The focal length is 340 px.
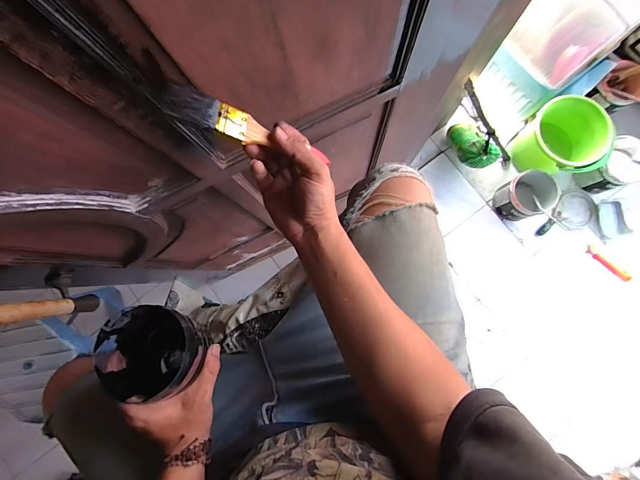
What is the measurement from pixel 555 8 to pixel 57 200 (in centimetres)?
167.9

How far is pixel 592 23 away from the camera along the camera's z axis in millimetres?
1223

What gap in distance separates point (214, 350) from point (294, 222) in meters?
0.175

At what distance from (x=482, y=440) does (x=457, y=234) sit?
1.519 metres

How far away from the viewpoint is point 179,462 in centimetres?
34.7

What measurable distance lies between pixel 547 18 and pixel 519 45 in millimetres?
126

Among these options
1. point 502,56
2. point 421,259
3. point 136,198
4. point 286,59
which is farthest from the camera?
point 502,56

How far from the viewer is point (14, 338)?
1.061 m

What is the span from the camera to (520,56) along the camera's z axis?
143.2 cm

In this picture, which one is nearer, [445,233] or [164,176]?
[164,176]

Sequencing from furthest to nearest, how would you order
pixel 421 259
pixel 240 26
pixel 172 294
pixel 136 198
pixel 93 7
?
pixel 172 294
pixel 136 198
pixel 421 259
pixel 240 26
pixel 93 7

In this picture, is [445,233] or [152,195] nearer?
[152,195]

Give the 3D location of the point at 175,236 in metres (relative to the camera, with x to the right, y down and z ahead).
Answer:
(-0.293, -0.008, 0.693)

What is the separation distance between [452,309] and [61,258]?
0.592 metres

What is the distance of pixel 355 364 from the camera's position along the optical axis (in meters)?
0.320

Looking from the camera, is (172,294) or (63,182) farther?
(172,294)

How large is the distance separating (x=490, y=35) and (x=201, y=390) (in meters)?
1.214

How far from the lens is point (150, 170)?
421 mm

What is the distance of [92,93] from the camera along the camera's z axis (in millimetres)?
260

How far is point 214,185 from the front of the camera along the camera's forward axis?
0.517 meters

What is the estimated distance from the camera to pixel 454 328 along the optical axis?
16.20 inches

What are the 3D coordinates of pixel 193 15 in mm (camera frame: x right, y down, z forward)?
(-91, -160, 245)

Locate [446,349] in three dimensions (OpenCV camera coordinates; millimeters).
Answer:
(143, 124, 387)
